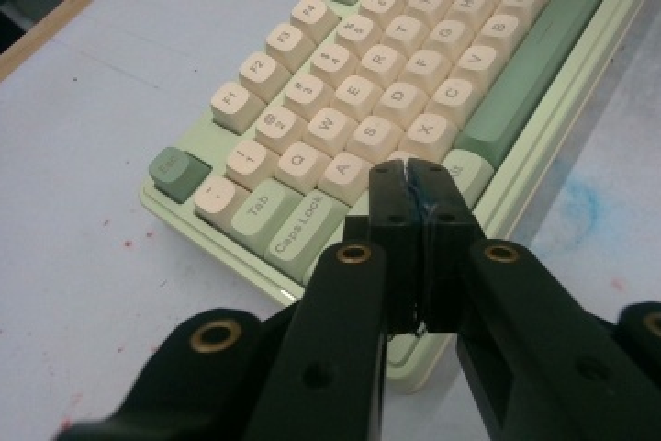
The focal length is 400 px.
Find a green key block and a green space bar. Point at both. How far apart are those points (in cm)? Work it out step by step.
Green key block: at (179, 171), depth: about 15.8 cm
Green space bar: at (487, 136), depth: about 14.0 cm
Difference in the image plane: about 11.8 cm
Depth difference = 15.8 - 14.0 = 1.8 cm
Straight-line distance = sqrt(difference in the image plane^2 + depth difference^2) = sqrt(11.8^2 + 1.8^2) = 11.9 cm
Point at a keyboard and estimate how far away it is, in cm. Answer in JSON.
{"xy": [450, 83], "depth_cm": 15.4}
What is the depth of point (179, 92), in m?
0.24
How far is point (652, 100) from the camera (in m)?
0.16
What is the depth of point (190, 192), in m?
0.16
